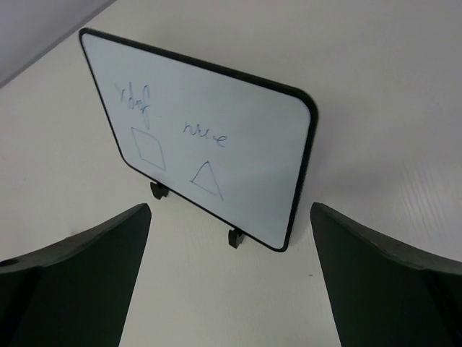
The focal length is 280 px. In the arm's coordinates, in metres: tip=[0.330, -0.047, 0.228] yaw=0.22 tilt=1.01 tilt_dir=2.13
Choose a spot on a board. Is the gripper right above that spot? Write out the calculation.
Board: at (224, 135)
Spot straight below the gripper: (296, 200)
Offset right in the picture ≈ -0.065 m
Offset up in the picture ≈ 0.064 m
Picture right, in the arm's axes = (cos(yaw), sin(yaw)) = (cos(0.22), sin(0.22)) = (0.976, 0.218)
Picture up, in the arm's axes = (-sin(yaw), cos(yaw)) = (-0.218, 0.976)
Move = offset right × picture right + offset up × picture up = -0.065 × (0.976, 0.218) + 0.064 × (-0.218, 0.976) = (-0.077, 0.048) m
New position = tip + move = (0.330, -0.047) + (-0.077, 0.048) = (0.253, 0.001) m
Distance to move = √((-0.077)² + 0.048²) = 0.091 m
Lined up (within 0.02 m)? 0.091 ≥ 0.02, so no
